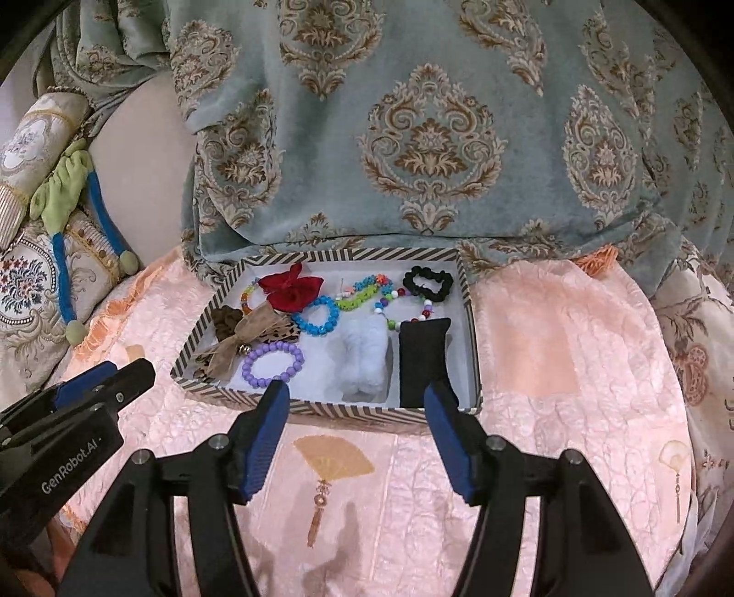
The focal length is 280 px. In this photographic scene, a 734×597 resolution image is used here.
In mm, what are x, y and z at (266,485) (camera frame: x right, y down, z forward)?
(-77, 151, 206)

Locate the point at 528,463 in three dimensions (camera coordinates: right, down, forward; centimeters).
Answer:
(5.3, 4.5, 6.4)

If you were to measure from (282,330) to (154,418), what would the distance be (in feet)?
0.658

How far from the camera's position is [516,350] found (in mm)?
264

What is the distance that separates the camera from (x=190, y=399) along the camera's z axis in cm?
28.1

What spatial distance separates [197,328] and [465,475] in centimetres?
35.1

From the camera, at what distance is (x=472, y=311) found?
268 millimetres

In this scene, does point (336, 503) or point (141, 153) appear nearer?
point (336, 503)

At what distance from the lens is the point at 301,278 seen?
370mm

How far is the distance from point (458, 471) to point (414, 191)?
37.0 cm

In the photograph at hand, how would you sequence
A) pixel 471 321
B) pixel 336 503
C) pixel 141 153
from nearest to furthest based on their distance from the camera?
pixel 336 503 < pixel 471 321 < pixel 141 153

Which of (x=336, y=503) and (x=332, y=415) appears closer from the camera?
(x=336, y=503)

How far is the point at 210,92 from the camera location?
0.322 metres

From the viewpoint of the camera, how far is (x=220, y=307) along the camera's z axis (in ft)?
1.209

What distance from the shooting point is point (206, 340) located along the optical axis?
1.098ft

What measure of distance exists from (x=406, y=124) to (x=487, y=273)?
23.8 centimetres

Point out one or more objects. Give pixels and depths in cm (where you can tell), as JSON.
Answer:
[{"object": "black scrunchie", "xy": [429, 283], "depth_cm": 35.7}, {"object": "black pouch", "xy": [422, 362], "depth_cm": 24.6}, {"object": "purple bead bracelet", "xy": [272, 361]}, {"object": "red bow", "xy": [291, 285], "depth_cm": 36.9}, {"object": "white fluffy scrunchie", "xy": [364, 358], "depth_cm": 25.1}, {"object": "teal paisley cushion", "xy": [413, 115], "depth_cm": 32.2}]

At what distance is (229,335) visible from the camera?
0.333 meters
